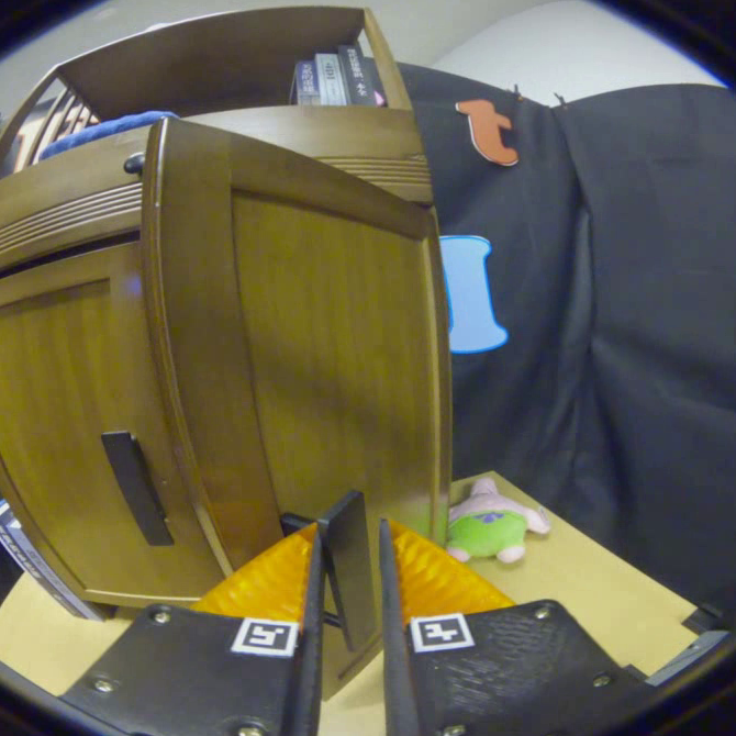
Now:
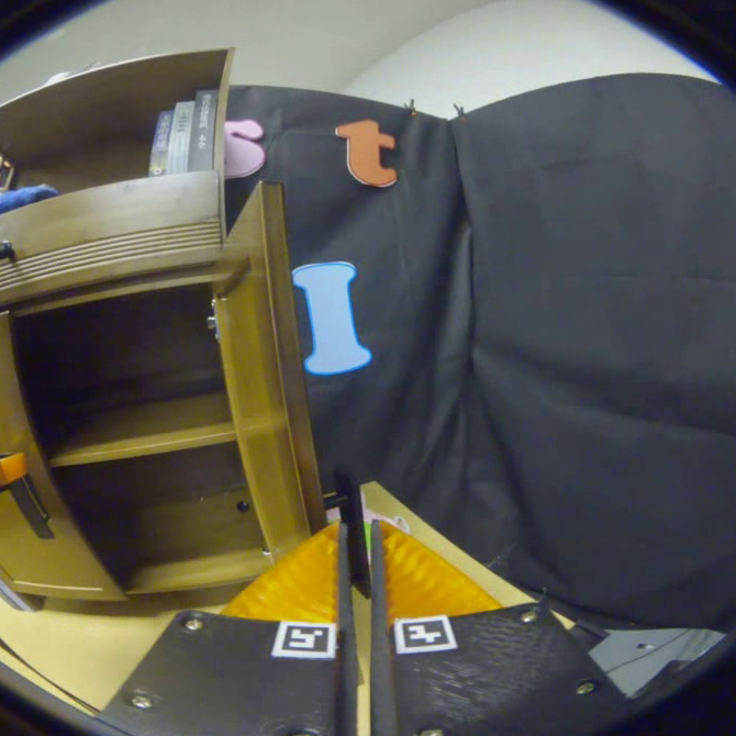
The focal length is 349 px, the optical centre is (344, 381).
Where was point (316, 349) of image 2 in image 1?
[455, 324]
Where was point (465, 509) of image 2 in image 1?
[570, 501]
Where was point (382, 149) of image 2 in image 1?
[501, 129]
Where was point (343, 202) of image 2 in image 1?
[474, 177]
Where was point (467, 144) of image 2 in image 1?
[575, 133]
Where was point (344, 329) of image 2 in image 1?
[481, 305]
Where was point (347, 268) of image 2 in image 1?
[483, 243]
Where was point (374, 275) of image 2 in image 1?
[508, 252]
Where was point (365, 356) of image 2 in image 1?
[501, 336]
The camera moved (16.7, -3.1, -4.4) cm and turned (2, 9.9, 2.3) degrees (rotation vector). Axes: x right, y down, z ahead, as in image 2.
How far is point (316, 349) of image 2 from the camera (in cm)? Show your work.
Same point in image 1: (455, 324)
Lens distortion: too large to triangulate
Depth by eye ≈ 78.7 cm
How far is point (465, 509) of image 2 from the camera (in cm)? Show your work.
Same point in image 1: (570, 501)
Lens distortion: too large to triangulate
Depth by eye ≈ 105.4 cm
